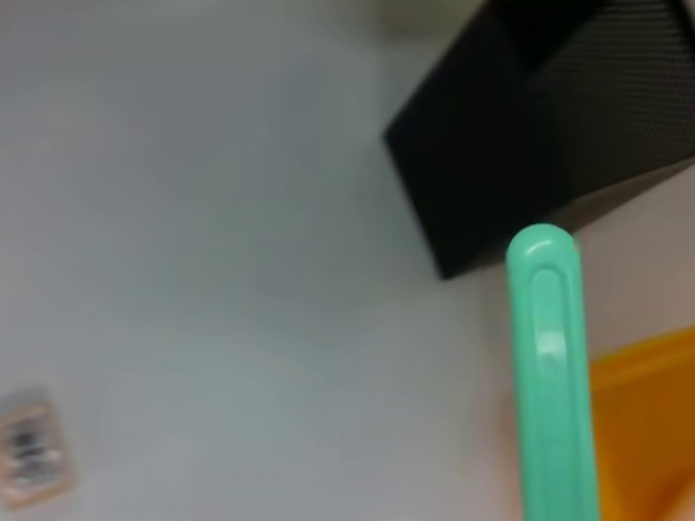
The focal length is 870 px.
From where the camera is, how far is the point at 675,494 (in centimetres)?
36.0

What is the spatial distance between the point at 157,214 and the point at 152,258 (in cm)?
1.8

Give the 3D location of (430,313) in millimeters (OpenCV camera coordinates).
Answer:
(35, 22, 364)

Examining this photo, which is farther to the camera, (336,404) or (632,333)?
(632,333)

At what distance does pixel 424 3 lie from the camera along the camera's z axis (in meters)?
0.40

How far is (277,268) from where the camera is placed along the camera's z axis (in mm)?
352

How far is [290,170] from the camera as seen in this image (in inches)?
14.36

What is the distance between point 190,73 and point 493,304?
15.9cm

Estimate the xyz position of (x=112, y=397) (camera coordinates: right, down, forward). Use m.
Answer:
(-0.086, 0.050, 0.323)

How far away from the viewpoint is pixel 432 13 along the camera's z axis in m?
0.40

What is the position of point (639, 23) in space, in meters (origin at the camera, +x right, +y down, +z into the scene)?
(0.103, -0.084, 0.314)

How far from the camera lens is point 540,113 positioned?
27.4 cm

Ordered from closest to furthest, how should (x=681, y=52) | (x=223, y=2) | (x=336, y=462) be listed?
1. (x=681, y=52)
2. (x=336, y=462)
3. (x=223, y=2)

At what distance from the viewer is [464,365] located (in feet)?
1.19

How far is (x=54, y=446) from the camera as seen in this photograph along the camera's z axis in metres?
0.30

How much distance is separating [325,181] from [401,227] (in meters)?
0.04

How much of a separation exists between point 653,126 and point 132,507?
0.23 m

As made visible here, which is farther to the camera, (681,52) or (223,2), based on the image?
(223,2)

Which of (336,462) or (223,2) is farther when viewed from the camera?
(223,2)

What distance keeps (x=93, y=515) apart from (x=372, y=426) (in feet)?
0.36

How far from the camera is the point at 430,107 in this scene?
1.083 feet

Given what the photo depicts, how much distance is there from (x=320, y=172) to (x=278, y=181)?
1.9 cm

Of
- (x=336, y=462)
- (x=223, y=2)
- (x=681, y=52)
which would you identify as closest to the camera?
(x=681, y=52)
